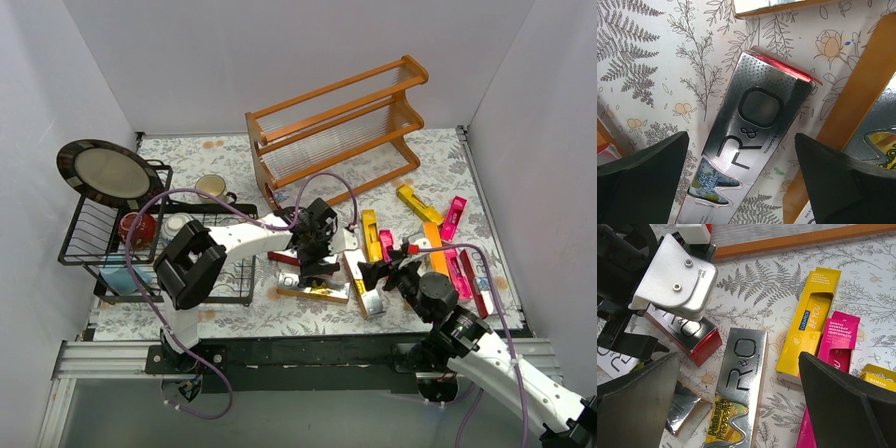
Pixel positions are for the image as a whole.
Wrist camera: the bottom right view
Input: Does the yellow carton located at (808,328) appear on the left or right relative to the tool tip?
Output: right
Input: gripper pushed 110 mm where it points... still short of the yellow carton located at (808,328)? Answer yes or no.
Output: no
